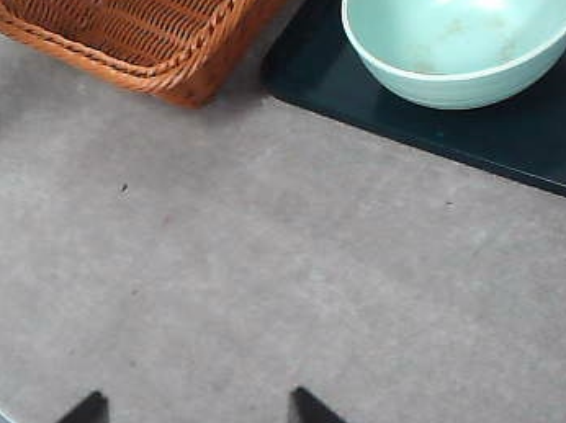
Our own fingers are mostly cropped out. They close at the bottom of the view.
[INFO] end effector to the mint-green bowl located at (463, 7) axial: 13.4 inches
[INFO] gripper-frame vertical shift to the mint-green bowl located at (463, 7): Up 1.6 inches
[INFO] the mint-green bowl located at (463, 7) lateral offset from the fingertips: Right 6.1 inches
